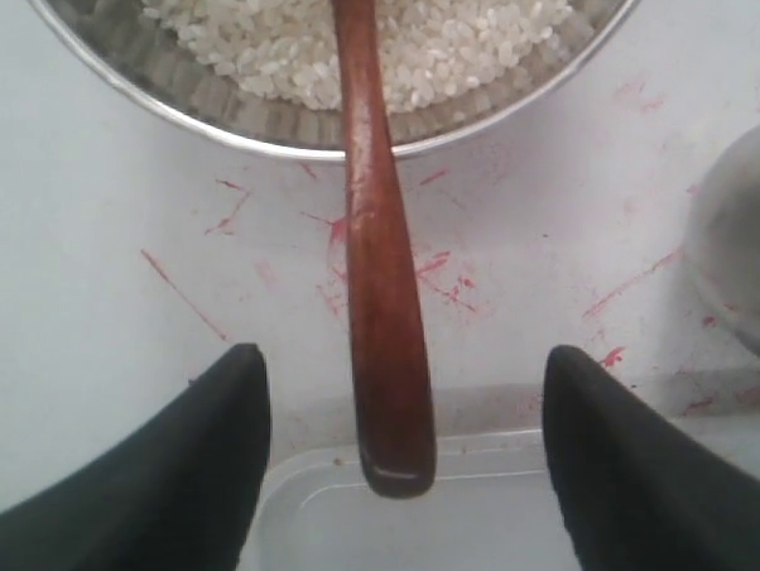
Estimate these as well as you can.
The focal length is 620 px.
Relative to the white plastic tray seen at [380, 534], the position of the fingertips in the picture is higher.
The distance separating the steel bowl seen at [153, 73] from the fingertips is 86 mm.
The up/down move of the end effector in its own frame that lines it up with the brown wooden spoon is 29 mm up.
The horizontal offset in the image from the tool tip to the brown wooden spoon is 3 mm left.
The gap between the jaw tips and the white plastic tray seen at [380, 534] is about 109 mm.
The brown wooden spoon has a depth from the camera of 115 mm.
